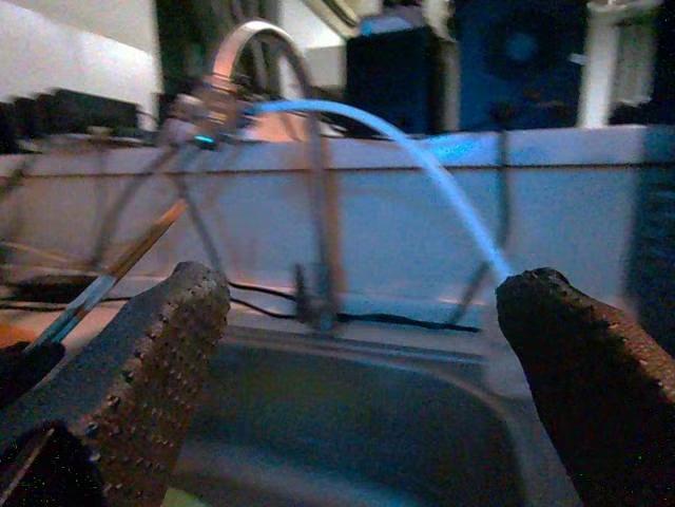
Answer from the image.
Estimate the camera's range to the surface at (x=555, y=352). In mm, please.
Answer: 81 millimetres
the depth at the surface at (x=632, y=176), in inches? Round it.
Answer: 16 inches
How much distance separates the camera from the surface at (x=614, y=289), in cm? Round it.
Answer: 44 centimetres
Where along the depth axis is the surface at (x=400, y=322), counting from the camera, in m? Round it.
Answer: 0.52 metres
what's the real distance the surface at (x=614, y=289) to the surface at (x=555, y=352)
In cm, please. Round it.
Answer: 44 centimetres
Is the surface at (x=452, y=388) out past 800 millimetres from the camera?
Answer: no
